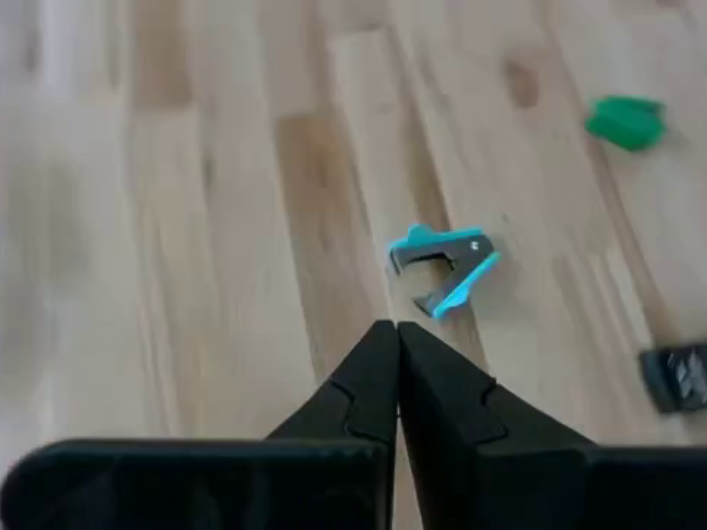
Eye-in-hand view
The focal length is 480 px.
In this image, the depth of the point at (323, 239) is roughly 26.5 cm.
The segment joining the point at (578, 318) and the point at (109, 186) has a length of 27.2 cm.
The point at (193, 117) and the point at (517, 295) sit about 21.4 cm from each other.
The point at (9, 162) and the point at (323, 239) are 19.4 cm apart.
